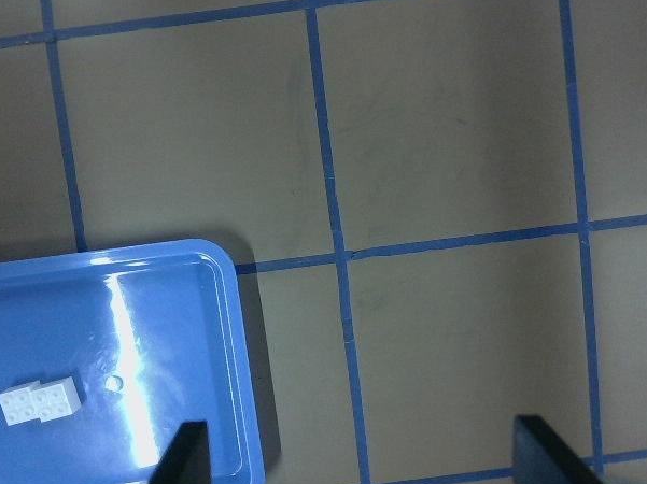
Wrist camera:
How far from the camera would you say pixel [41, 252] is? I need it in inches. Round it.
19
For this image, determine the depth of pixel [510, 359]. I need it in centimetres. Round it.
49
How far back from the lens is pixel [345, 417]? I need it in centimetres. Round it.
49
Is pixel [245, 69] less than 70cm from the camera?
yes
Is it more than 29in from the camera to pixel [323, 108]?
no
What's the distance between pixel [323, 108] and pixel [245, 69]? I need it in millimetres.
80
